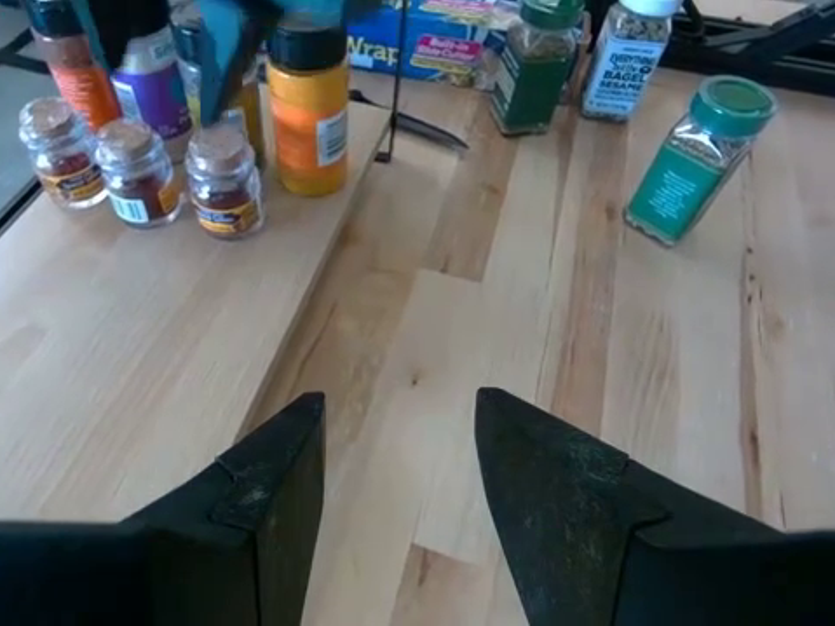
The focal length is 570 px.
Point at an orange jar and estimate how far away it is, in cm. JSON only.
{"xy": [307, 49], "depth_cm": 29.3}
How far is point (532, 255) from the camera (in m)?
0.405
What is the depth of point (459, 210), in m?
0.431
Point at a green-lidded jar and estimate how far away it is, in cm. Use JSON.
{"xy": [733, 108], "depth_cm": 33.1}
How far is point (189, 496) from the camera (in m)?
0.065
